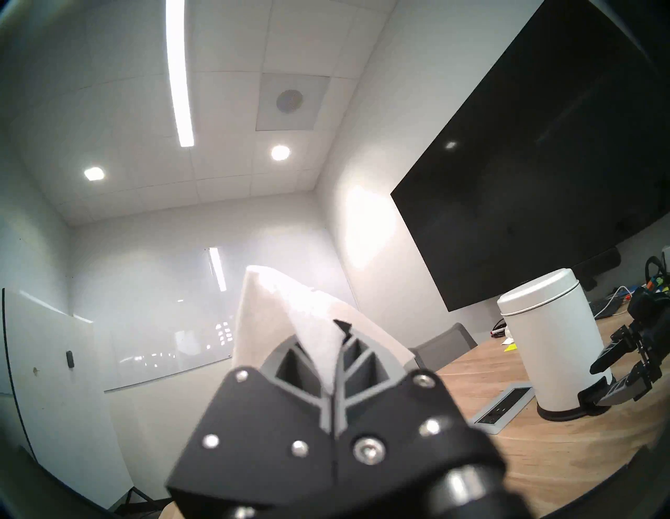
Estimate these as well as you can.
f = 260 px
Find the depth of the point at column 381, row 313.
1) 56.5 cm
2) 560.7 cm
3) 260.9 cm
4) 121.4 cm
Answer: 3
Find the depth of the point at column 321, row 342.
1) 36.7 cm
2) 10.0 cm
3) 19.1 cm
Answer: 2
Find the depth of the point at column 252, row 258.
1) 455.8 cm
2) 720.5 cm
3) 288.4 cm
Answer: 3
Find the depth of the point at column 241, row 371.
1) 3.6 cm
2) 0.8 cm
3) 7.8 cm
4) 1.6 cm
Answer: 3
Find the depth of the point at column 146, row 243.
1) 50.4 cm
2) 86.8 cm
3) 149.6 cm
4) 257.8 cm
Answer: 4
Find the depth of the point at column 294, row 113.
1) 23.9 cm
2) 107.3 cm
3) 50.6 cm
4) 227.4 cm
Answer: 4
